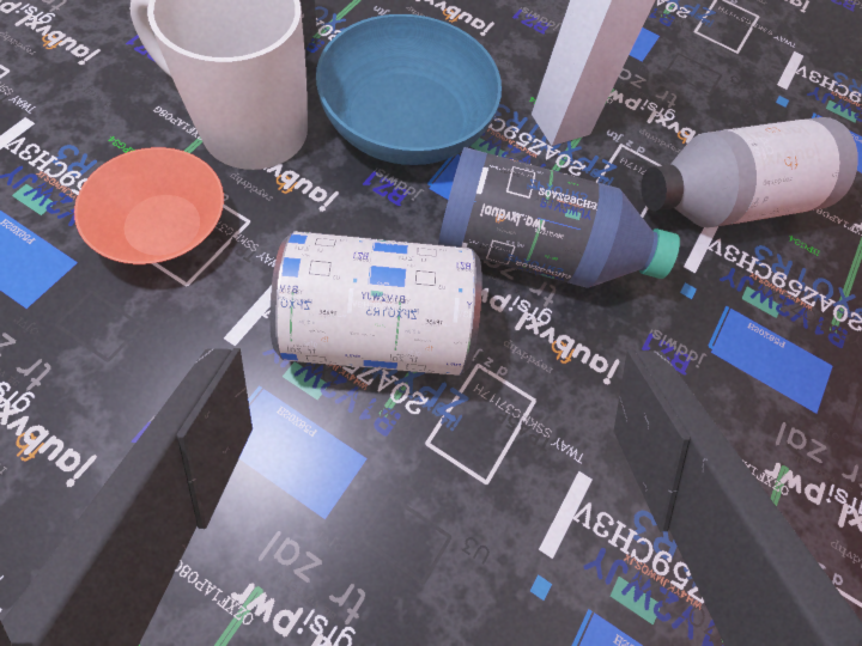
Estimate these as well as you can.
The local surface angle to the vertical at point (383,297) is 69°.
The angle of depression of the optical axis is 65°.
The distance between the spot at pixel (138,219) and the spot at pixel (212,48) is 130 millimeters.
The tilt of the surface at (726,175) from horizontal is 45°.
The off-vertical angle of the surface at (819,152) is 70°.
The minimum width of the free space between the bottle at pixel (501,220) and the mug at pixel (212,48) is 114 millimeters.
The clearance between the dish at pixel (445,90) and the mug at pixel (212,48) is 7 millimeters.
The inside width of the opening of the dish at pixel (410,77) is 126 millimeters.
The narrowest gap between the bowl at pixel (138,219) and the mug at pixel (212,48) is 20 millimeters.
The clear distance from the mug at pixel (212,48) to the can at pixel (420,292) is 88 millimeters.
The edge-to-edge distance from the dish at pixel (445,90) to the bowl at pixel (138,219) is 85 millimeters.
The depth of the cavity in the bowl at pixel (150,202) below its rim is 23 millimeters.
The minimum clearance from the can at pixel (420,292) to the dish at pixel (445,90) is 76 millimeters.
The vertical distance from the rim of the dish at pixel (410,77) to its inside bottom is 36 millimeters.
